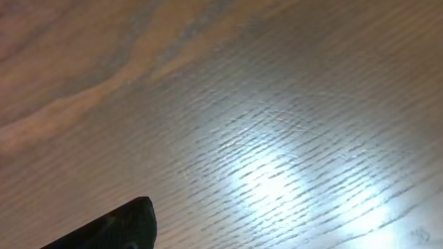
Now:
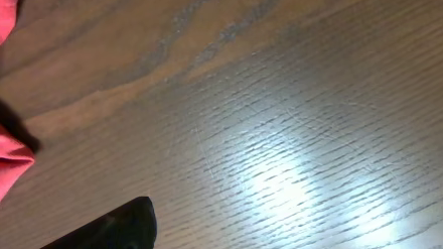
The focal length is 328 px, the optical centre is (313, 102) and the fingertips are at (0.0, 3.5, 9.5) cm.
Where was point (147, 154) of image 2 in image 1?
[117, 160]
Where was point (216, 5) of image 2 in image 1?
[174, 2]
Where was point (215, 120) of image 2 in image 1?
[185, 120]
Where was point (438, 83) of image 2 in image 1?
[406, 66]
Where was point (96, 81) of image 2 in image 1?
[55, 88]
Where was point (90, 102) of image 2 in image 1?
[51, 111]
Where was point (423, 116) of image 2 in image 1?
[394, 101]
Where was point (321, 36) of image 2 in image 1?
[284, 27]
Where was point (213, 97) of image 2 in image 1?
[180, 97]
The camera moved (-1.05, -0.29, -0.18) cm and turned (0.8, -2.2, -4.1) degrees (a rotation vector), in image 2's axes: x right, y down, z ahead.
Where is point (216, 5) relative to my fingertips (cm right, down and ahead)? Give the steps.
In image 1: (174, 2)
Lens distortion: small
Corrected for the turn = (174, 2) rotated by (-0.8, 2.2, 4.1) degrees = (196, -1)
Disparity in x = 196 − 216 = -20 px
Pixels from centre = 196 − 313 = -117 px
Depth = (focal length × move right − pixels from centre × move ahead) ÷ disparity = (328 × (-1.05) − (-117) × (-0.18)) ÷ (-20) = (-344.4 − 21.06) ÷ (-20) = -365.46 ÷ (-20) = 18.3 cm
Right of the camera = (x − centre x) × depth ÷ focal length = (216 − 313) × 18.3 ÷ 328 = -5.4 cm
Down from the camera = (y − centre y) × depth ÷ focal length = (5 − 102) × 18.3 ÷ 328 = -5.4 cm
From the fingertips = (right, down, depth) − fingertips = (-5.4, -5.4, 18.3) − (0.0, 3.5, 9.5) = (-5.4, -8.9, 8.8) cm
If I closed now, would that point be between the fingertips? no
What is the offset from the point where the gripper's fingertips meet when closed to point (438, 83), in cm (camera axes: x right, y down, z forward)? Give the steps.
In image 1: (406, 66)
Lens distortion: small
Corrected for the turn = (406, 66) rotated by (-0.8, 2.2, 4.1) degrees = (422, 77)
Disparity in x = 422 − 438 = -16 px
Pixels from centre = 422 − 313 = 109 px
Depth = (focal length × move right − pixels from centre × move ahead) ÷ disparity = (328 × (-1.05) − 109 × (-0.18)) ÷ (-16) = (-344.4 − (-19.62)) ÷ (-16) = -324.78 ÷ (-16) = 20.3 cm
Right of the camera = (x − centre x) × depth ÷ focal length = (438 − 313) × 20.3 ÷ 328 = 7.7 cm
Down from the camera = (y − centre y) × depth ÷ focal length = (83 − 102) × 20.3 ÷ 328 = -1.2 cm
From the fingertips = (right, down, depth) − fingertips = (7.7, -1.2, 20.3) − (0.0, 3.5, 9.5) = (7.7, -4.7, 10.8) cm
If I closed now, would that point be between the fingertips? no
